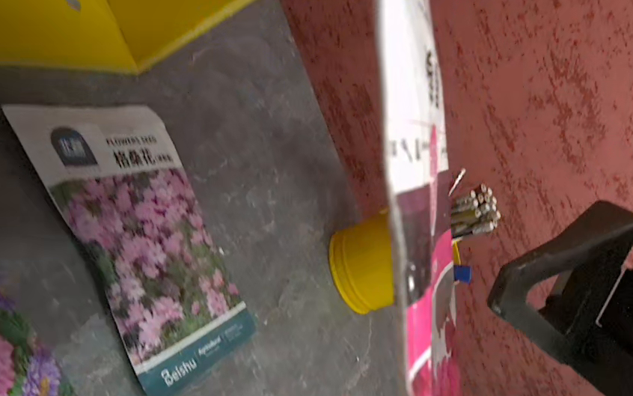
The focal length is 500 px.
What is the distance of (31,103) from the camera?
33.5 cm

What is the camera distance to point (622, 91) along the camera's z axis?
55.3cm

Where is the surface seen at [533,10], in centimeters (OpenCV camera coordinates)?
(25.9, -20.6, 58.9)

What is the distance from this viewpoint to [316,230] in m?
0.542

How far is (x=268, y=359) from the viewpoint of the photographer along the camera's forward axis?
409mm

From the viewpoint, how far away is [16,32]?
0.330m

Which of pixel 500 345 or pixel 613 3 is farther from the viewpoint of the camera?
pixel 500 345

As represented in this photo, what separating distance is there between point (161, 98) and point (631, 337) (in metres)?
0.360

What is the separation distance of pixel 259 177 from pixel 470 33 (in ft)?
1.064

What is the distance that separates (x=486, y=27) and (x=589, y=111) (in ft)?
0.514

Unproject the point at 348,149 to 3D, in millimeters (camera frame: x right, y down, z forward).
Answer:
(50, -60, 718)

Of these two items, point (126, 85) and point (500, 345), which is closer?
point (126, 85)

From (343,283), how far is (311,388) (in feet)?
0.408

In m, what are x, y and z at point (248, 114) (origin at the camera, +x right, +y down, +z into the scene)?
(-0.058, -0.070, 0.517)

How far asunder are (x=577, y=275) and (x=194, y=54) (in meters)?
0.384

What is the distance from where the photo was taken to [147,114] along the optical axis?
400mm

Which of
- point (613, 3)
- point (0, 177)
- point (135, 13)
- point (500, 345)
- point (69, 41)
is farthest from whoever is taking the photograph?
point (500, 345)

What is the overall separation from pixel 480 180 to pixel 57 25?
18.29 inches

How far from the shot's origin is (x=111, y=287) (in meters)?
0.313

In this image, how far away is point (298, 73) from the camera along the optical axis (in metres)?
0.637

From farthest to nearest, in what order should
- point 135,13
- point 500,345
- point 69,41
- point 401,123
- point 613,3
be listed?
1. point 500,345
2. point 613,3
3. point 135,13
4. point 69,41
5. point 401,123

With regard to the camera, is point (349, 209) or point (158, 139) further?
point (349, 209)

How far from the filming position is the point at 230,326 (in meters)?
0.382
